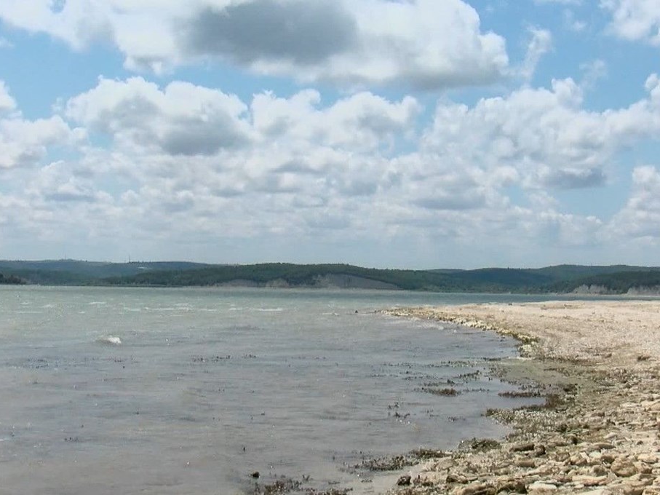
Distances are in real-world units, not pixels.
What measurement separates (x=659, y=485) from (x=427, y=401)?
518 inches

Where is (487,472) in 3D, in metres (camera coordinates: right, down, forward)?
(2.82, 4.01, 13.51)

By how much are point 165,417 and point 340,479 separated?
27.2 ft

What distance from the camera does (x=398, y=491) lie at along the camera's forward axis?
13.0 metres

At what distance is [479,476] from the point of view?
43.4 ft

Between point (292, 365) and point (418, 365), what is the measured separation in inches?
230

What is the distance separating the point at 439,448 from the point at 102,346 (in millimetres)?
31962

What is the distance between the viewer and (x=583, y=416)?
749 inches

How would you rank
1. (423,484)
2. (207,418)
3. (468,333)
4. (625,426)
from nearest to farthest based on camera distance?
(423,484) → (625,426) → (207,418) → (468,333)

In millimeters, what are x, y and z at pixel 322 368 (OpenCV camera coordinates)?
(-318, 5347, 33445)

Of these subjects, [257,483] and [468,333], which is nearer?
[257,483]

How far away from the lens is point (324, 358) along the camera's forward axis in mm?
38132

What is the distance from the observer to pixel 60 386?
89.8ft

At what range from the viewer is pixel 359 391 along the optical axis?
85.8 feet

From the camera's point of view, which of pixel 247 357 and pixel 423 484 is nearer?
pixel 423 484

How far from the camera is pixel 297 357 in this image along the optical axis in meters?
39.0

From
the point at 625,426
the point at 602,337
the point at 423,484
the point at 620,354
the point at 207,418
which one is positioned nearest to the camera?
the point at 423,484

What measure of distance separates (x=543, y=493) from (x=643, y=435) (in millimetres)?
5325

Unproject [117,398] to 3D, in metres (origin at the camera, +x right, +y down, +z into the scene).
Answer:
(-6.90, 4.90, 24.71)

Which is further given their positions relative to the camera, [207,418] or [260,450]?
[207,418]

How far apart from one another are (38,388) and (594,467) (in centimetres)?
2068

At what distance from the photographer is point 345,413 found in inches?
851

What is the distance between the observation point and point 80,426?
780 inches
